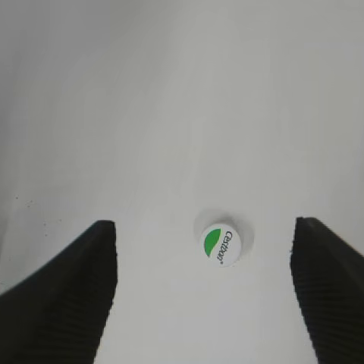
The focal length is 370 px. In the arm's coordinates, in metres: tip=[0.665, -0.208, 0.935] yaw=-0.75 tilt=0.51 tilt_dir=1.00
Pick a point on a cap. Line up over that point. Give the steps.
Cap: pixel (220, 245)
Spot straight below the gripper: (221, 220)
Offset right in the image ≈ -0.001 m
Offset up in the image ≈ -0.017 m
Image right, in the arm's axes = (cos(yaw), sin(yaw)) = (cos(-0.75), sin(-0.75)) = (0.732, -0.682)
Image up, in the arm's axes = (-sin(yaw), cos(yaw)) = (0.682, 0.732)
Move = offset right · image right + offset up · image up = -0.001 · (0.732, -0.682) + (-0.017) · (0.682, 0.732) = (-0.012, -0.012) m
Goal = tip + move = (0.665, -0.208) + (-0.012, -0.012) = (0.653, -0.220) m
Length of the move = √((-0.012)² + (-0.012)²) = 0.017 m
Already lined up (within 0.02 m)? 0.017 < 0.02, so yes
